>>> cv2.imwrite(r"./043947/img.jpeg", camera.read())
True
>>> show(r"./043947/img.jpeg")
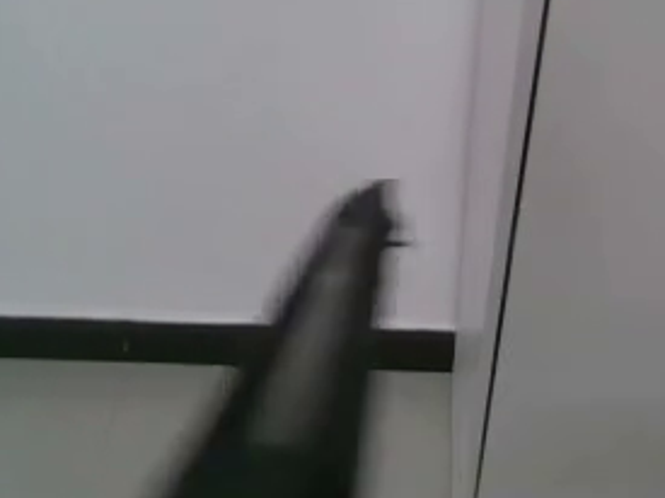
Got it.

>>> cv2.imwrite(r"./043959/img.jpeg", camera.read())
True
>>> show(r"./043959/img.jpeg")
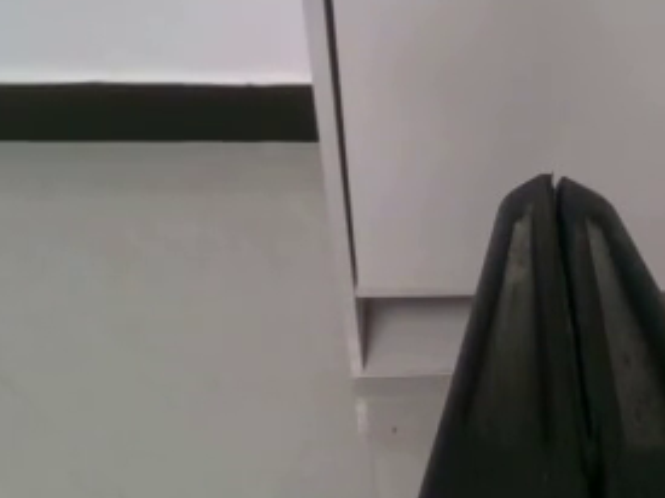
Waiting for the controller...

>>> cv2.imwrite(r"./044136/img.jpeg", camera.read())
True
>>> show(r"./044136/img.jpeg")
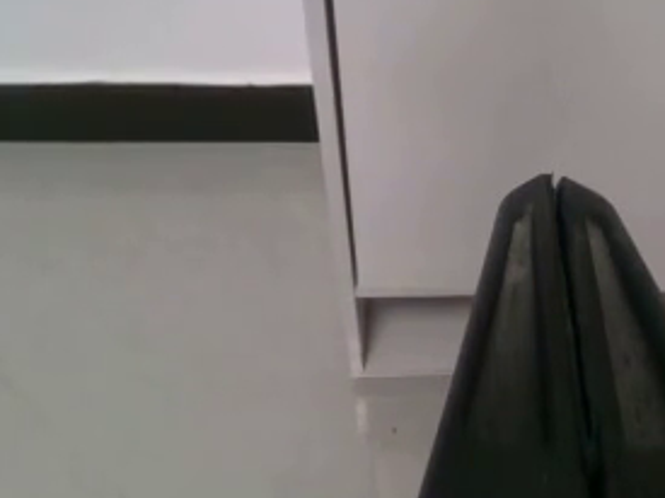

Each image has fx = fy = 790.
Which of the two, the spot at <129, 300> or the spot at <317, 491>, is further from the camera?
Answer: spot at <129, 300>
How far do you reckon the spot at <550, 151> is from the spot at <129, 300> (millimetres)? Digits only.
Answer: 370
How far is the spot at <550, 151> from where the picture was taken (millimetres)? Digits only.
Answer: 375
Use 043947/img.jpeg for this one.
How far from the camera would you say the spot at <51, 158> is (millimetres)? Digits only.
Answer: 711
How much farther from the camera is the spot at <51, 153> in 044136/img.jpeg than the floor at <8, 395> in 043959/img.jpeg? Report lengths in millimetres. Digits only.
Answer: 105
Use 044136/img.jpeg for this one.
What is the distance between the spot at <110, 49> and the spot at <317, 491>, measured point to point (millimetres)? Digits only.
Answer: 368
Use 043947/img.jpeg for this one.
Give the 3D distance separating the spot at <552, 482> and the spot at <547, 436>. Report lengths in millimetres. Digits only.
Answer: 65
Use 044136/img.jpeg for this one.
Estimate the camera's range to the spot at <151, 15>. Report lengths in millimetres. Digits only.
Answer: 618
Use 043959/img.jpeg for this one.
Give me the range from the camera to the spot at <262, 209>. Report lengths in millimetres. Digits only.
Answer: 665
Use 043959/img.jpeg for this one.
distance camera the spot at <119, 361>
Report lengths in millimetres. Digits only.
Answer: 606
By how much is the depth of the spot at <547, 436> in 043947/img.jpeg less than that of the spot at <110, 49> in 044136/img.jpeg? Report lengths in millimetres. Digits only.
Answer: 135
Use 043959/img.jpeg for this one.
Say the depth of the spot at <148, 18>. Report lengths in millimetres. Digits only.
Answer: 620
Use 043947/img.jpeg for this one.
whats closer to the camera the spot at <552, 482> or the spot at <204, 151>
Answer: spot at <552, 482>
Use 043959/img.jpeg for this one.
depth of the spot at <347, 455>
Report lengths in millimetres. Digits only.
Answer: 558
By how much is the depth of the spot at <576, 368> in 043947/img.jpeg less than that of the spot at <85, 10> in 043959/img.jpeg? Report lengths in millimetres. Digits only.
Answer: 163
